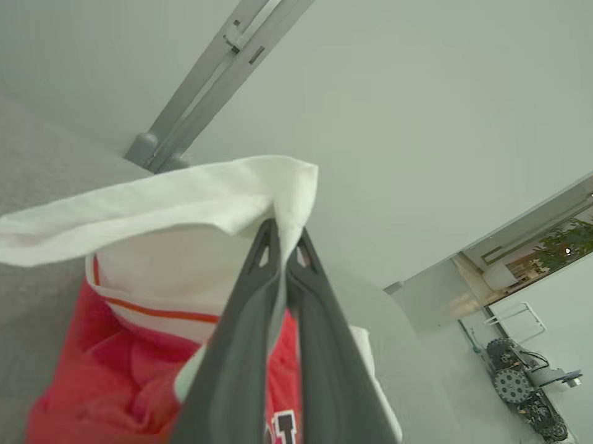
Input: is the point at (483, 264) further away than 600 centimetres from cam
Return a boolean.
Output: false
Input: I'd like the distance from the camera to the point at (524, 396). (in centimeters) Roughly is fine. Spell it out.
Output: two hundred twenty centimetres
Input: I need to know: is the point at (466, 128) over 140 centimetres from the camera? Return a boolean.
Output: false
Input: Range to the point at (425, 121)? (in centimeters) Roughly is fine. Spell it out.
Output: sixty-seven centimetres
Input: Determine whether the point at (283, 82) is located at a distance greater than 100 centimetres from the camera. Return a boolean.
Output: false
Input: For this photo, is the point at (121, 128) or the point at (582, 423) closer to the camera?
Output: the point at (121, 128)
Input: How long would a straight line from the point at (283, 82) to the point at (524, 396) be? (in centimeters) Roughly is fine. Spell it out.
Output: two hundred seventy-six centimetres
